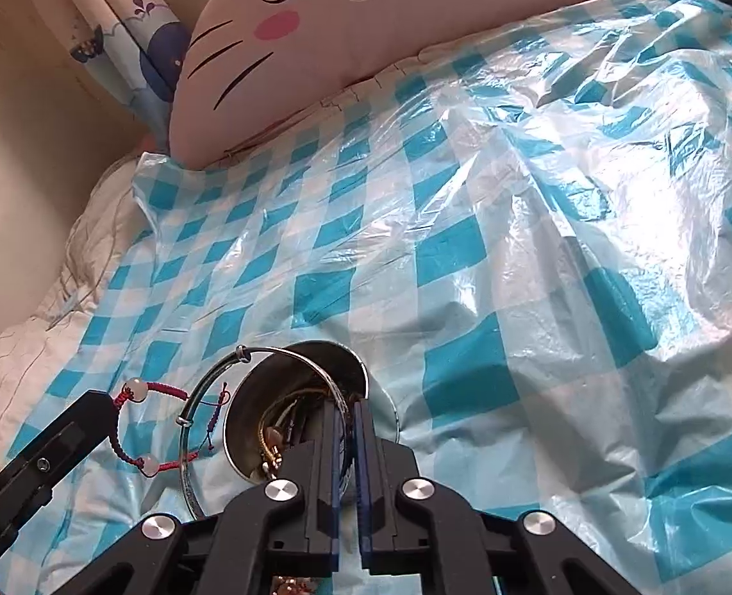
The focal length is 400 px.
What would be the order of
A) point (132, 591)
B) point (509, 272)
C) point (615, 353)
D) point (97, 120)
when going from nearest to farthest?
point (132, 591) → point (615, 353) → point (509, 272) → point (97, 120)

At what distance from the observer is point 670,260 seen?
17.1cm

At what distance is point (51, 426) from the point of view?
108 mm

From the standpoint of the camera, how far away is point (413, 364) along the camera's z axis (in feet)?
0.808

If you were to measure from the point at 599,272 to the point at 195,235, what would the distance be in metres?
0.633

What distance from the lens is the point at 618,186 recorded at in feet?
0.775

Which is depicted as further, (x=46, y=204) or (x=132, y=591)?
(x=46, y=204)

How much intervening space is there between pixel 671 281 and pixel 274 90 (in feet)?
2.632

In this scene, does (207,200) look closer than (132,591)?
No

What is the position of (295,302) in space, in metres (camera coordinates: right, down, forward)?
(-0.061, 0.005, 0.338)

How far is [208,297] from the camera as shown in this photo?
0.455m

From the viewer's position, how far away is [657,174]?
0.705 feet

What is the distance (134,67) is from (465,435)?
3.344ft

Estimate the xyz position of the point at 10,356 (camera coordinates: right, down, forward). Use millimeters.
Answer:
(-581, 92, 446)

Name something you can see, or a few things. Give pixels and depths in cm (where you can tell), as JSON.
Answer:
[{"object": "round shiny metal tin", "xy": [304, 408], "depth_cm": 25.8}, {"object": "thin silver wire bangle", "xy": [215, 383]}]

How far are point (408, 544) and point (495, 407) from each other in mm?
144

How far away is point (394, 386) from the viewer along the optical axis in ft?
0.801

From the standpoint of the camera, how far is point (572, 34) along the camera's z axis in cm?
45.5
